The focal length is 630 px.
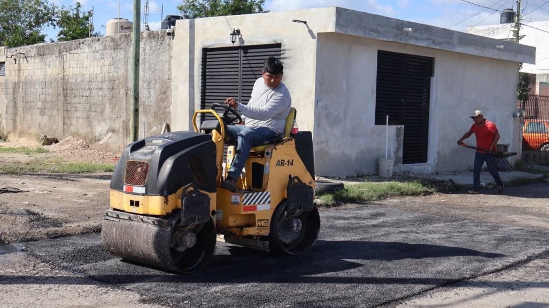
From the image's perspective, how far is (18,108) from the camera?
883 inches

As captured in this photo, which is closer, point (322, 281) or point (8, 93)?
point (322, 281)

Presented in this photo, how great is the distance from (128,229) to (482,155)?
949cm

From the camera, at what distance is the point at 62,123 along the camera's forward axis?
2016 cm

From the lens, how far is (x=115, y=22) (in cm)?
2191

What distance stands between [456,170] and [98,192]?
398 inches

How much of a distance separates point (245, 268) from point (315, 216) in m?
1.28

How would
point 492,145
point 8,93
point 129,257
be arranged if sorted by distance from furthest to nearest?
point 8,93 > point 492,145 > point 129,257

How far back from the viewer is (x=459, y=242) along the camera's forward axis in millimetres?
8133

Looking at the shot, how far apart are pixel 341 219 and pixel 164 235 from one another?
177 inches

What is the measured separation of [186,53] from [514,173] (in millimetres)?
9451

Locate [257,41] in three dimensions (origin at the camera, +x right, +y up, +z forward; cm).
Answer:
(-38, 258, 1441)

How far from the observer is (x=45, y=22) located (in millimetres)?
36062

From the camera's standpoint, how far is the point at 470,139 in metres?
17.6

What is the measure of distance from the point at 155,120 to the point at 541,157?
1233 cm

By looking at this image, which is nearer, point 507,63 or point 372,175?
point 372,175

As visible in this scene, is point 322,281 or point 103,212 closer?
point 322,281

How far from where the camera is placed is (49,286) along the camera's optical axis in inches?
222

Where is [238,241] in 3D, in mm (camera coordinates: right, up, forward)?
(-397, -971, 6957)

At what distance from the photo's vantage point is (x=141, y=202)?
19.1 feet

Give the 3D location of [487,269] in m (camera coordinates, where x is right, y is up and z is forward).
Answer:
(2.28, -1.24, 6.72)

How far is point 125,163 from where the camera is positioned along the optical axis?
605cm

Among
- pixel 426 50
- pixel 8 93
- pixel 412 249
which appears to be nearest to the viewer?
pixel 412 249
